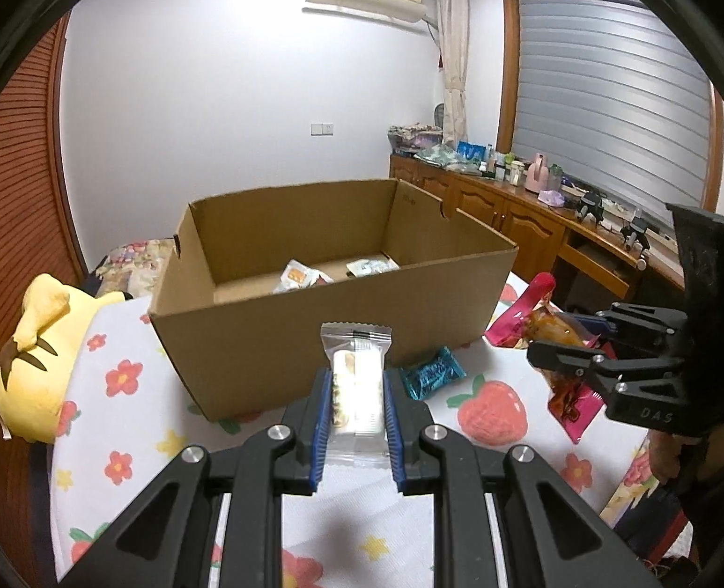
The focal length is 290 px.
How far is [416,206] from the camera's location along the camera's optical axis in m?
0.38

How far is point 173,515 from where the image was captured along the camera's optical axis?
41 millimetres

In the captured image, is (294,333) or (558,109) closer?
(294,333)

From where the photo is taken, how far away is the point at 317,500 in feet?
0.54

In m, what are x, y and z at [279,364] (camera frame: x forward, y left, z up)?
(0.197, 0.059, -0.051)

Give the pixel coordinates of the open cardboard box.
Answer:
[314,329]

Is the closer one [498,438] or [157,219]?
[498,438]

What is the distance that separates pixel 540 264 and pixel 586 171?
28.27 inches

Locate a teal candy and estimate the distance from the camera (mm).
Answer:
(432, 372), 255 mm

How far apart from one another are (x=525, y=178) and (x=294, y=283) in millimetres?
1712

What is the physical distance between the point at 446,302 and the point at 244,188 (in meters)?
1.97

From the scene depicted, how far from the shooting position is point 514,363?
285 mm

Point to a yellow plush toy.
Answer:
(38, 362)

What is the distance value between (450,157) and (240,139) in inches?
55.98

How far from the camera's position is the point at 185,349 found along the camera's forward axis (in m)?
0.15

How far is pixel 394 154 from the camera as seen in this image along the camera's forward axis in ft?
7.03

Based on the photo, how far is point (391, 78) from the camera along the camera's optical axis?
1776 millimetres

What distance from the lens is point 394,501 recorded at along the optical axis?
6.63 inches

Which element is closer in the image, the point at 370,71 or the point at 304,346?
the point at 304,346

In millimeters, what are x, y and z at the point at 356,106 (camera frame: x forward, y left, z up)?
(1818, 36, 1405)
